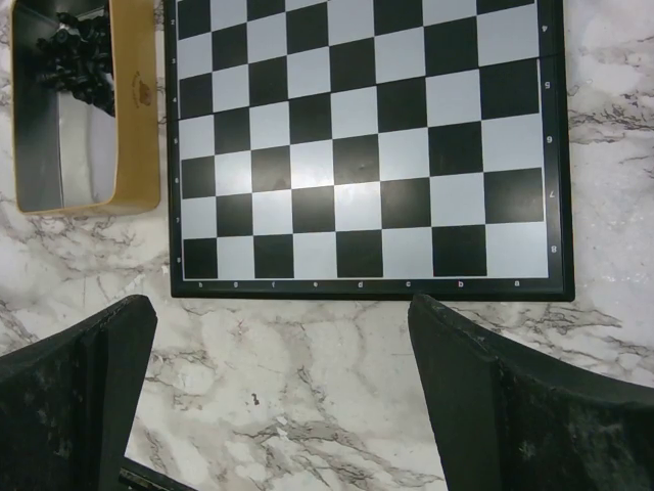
[INFO] range to the board @ 360,153: 30.0 cm
[INFO] further back: the spot at pixel 380,449 or the spot at pixel 60,297: the spot at pixel 60,297
[INFO] depth at the spot at pixel 225,152: 33.4 cm
[INFO] camera-to-spot at pixel 612,347 distance: 27.0 cm
[INFO] the board @ 360,153 distance from the spot at pixel 460,255: 9.2 cm
[INFO] d(the spot at pixel 380,449, the spot at pixel 431,186): 18.5 cm
[INFO] straight-line distance the spot at pixel 60,297 to the spot at pixel 225,152: 23.1 cm
[INFO] range to the spot at pixel 370,436: 31.5 cm
